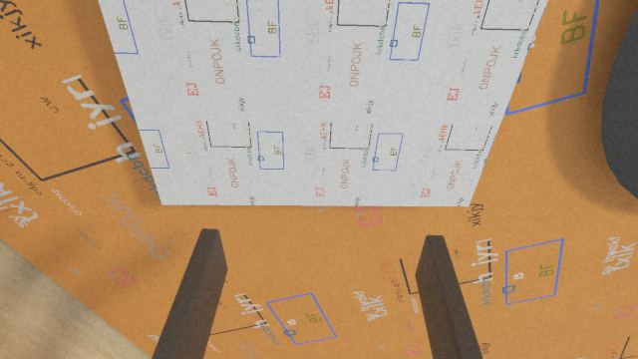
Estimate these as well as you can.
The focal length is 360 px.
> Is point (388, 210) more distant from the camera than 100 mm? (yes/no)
Yes
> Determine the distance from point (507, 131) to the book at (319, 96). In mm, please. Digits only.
114
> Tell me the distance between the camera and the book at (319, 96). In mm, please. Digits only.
168
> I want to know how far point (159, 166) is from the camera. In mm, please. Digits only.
189
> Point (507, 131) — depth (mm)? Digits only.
206
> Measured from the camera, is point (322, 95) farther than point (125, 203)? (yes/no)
No
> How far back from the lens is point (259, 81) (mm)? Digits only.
162
